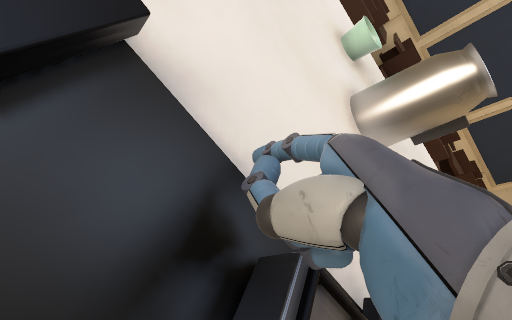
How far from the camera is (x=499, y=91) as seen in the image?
3.62 meters

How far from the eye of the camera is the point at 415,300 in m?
0.05

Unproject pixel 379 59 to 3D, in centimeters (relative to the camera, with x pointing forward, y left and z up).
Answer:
(396.5, -188.4, 153.3)

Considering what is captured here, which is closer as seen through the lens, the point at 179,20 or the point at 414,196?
the point at 414,196

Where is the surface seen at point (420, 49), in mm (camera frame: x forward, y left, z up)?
(3681, -2330, 1565)

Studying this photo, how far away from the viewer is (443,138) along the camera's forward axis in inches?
146.41

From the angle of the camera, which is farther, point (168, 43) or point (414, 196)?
point (168, 43)

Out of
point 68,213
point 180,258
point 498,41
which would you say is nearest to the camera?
point 68,213

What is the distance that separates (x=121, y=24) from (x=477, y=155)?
551.3 centimetres

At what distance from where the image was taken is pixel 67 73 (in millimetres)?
121

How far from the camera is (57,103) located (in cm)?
11.4

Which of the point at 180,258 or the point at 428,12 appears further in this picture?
the point at 428,12

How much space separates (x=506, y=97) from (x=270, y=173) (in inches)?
197.42

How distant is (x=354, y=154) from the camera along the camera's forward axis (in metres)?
0.10

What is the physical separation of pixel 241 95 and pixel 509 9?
4539 mm

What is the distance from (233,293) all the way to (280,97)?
0.665ft

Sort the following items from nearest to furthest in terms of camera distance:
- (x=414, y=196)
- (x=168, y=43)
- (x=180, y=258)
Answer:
(x=414, y=196), (x=180, y=258), (x=168, y=43)

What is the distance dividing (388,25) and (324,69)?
410.0 cm

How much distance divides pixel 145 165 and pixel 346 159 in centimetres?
9.7

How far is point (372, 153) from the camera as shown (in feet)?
0.29

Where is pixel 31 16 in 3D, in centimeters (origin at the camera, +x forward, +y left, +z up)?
(9.9, 8.6, 5.5)

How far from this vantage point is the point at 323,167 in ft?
0.35

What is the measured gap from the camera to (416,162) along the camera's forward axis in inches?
3.45
